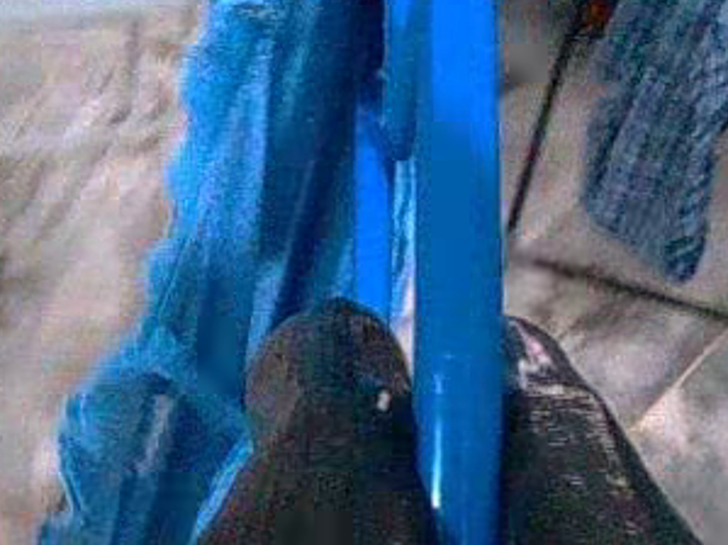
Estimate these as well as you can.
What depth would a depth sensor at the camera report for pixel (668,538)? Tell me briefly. Pixel (668,538) appears at a camera distance of 6.4 cm.
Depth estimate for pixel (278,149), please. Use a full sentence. The distance from the camera to pixel (278,149) comes out to 15.7 cm.
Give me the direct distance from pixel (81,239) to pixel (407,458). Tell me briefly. distance from pixel (81,239) to pixel (407,458) is roughly 129.1 cm
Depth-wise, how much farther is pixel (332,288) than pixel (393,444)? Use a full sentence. Pixel (332,288) is farther from the camera than pixel (393,444) by 10.0 cm.
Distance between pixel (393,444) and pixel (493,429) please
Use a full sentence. The actual distance between pixel (393,444) and pixel (493,429) is close to 0.7 cm.
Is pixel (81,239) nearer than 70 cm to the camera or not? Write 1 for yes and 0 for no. 0
